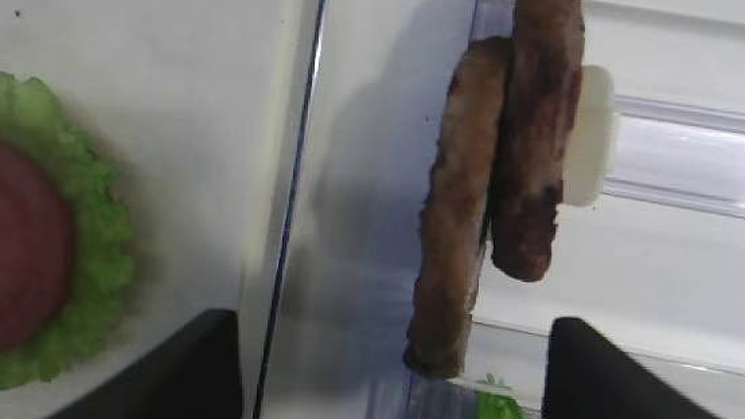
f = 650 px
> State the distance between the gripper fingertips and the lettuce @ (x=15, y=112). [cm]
18
